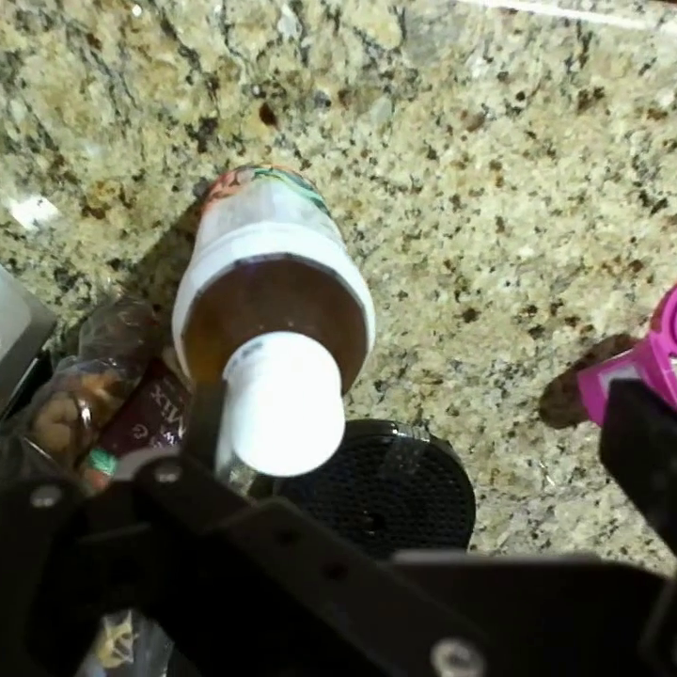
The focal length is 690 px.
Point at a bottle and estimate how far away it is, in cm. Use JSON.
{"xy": [273, 318], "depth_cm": 19.4}
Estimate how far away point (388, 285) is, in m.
0.377
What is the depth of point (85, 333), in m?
0.328
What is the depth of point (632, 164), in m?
0.360
